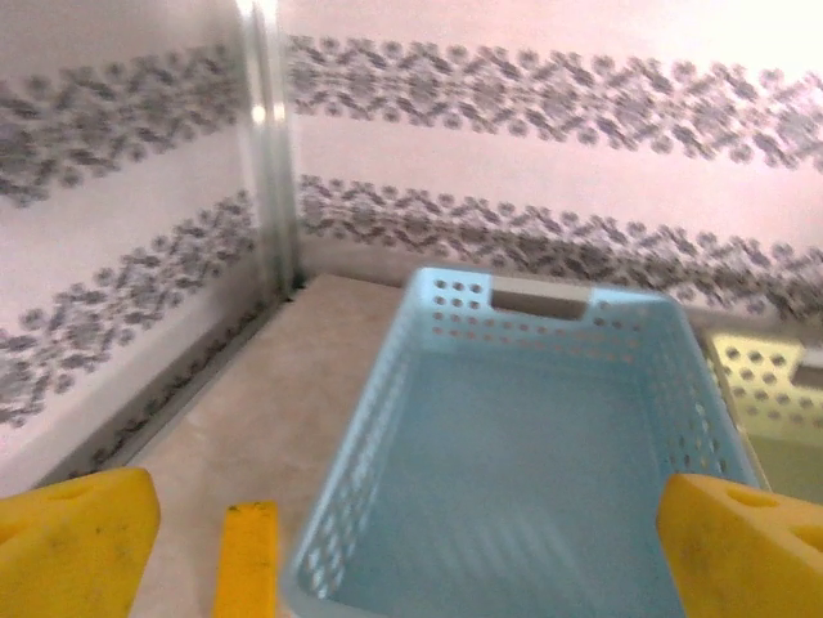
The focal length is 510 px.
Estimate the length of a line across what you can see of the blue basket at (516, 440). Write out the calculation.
Actual span ≈ 21.2 cm
Opposite edges: (343, 443), (740, 443)
Span in pixels = 740 − 343 = 397 px
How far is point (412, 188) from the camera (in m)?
0.51
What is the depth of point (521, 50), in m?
0.41
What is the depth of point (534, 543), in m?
0.31
